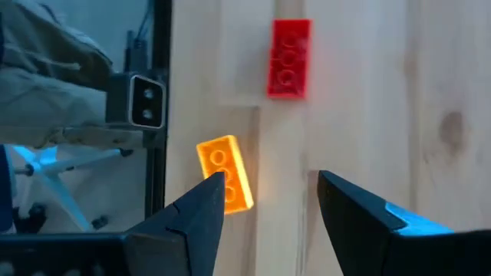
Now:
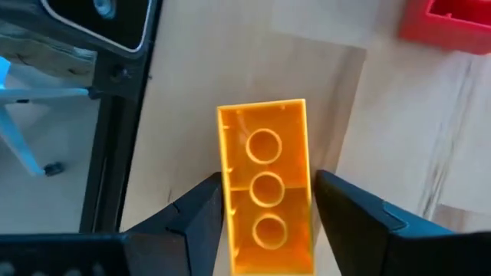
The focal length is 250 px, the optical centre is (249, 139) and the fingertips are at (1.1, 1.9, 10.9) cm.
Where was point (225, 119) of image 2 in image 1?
[202, 148]
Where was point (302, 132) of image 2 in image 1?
[232, 154]
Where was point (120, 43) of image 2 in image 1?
[154, 125]
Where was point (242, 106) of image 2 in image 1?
[207, 142]
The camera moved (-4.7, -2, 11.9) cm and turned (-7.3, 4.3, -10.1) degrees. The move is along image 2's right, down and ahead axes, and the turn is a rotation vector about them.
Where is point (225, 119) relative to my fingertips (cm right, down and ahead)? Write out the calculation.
Match in image 1: (202, 148)
Lens distortion: small
Corrected for the turn = (202, 148) rotated by (7.3, -4.3, 10.1) degrees = (184, 106)
Disparity in x = 184 - 225 = -41 px
Pixels from centre = 184 - 249 = -65 px
Depth = (focal length * move right - pixels from centre * move ahead) / disparity = (250 * (-4.7) - (-65) * 11.9) / (-41) = (-1175 - (-773.5)) / (-41) = -401.5 / (-41) = 9.8 cm
Right of the camera = (x - centre x) * depth / focal length = (225 - 249) * 9.8 / 250 = -0.9 cm
Down from the camera = (y - centre y) * depth / focal length = (119 - 139) * 9.8 / 250 = -0.8 cm
Offset = (right, down, depth) - fingertips = (-0.9, -0.8, 9.8) - (1.1, 1.9, 10.9) = (-2.0, -2.7, -1.1) cm
Between the fingers? no
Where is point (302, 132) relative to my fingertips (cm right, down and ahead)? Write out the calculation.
Match in image 1: (232, 154)
Lens distortion: small
Corrected for the turn = (232, 154) rotated by (7.3, -4.3, 10.1) degrees = (213, 117)
Disparity in x = 213 - 302 = -89 px
Pixels from centre = 213 - 249 = -36 px
Depth = (focal length * move right - pixels from centre * move ahead) / disparity = (250 * (-4.7) - (-36) * 11.9) / (-89) = (-1175 - (-428.4)) / (-89) = -746.6 / (-89) = 8.4 cm
Right of the camera = (x - centre x) * depth / focal length = (302 - 249) * 8.4 / 250 = 1.8 cm
Down from the camera = (y - centre y) * depth / focal length = (132 - 139) * 8.4 / 250 = -0.2 cm
Offset = (right, down, depth) - fingertips = (1.8, -0.2, 8.4) - (1.1, 1.9, 10.9) = (0.7, -2.1, -2.5) cm
Between the fingers? no
